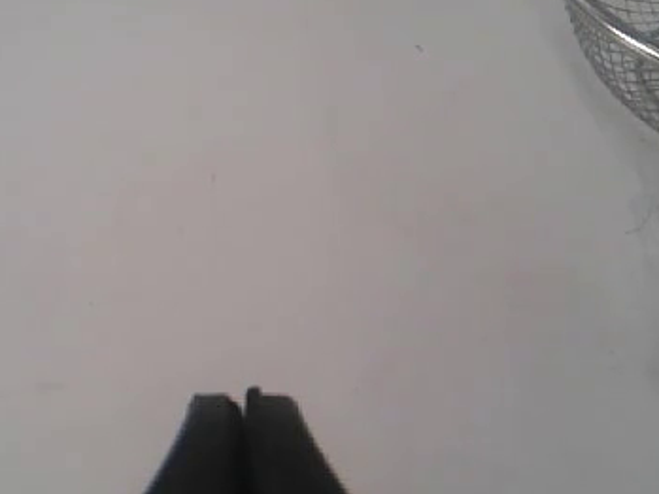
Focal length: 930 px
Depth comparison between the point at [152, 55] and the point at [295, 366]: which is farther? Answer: The point at [152, 55]
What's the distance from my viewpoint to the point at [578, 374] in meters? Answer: About 0.283 m
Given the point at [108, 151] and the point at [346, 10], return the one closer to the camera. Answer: The point at [108, 151]
